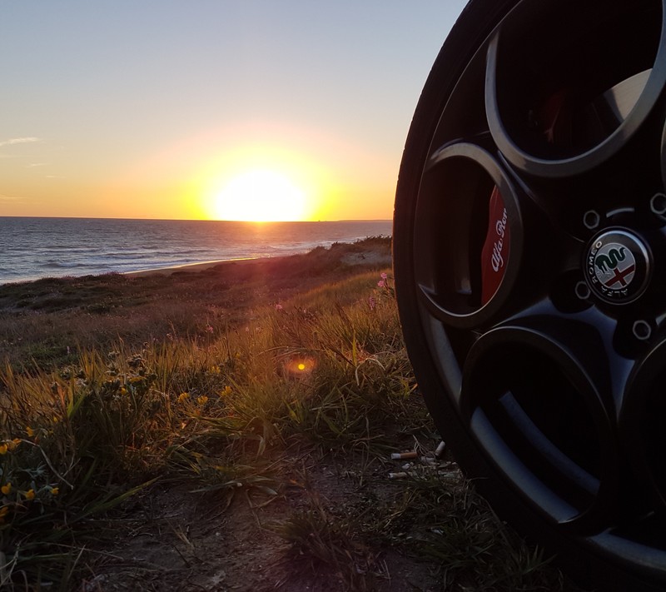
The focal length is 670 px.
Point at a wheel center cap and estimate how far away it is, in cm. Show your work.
Position in the image: (618, 266)
Endpoints: (615, 230), (620, 303)
Apparent span = √((620 - 615)² + (303 - 230)²) = 73 px
Physical span ≈ 6.0 cm
Distance = focal length · physical span / apparent span = 670 · 6.0 / 73 = 55.1 cm
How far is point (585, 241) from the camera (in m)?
0.583
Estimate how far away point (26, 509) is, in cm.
69.2
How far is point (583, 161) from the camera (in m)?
0.554
